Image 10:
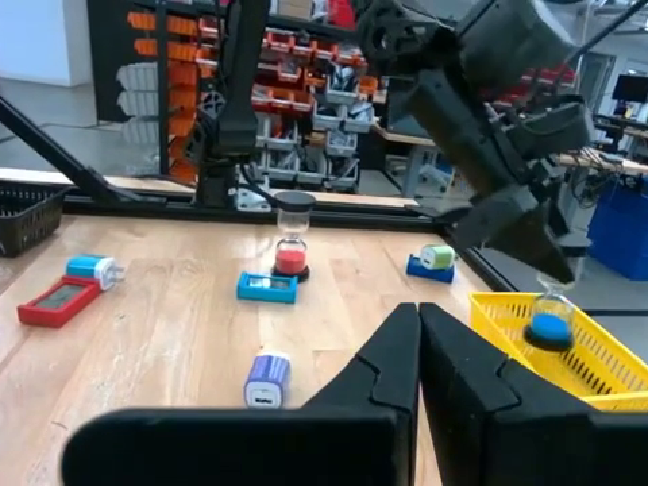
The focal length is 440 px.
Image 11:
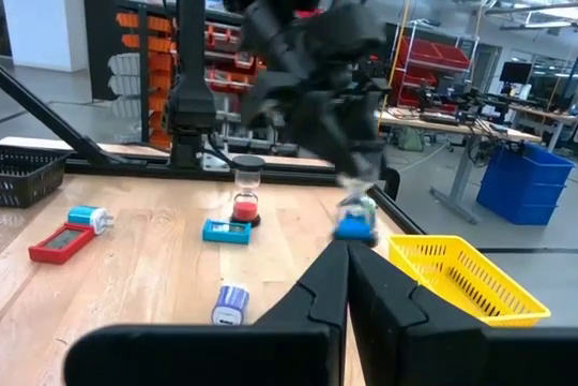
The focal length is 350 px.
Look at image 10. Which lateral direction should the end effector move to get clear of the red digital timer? right
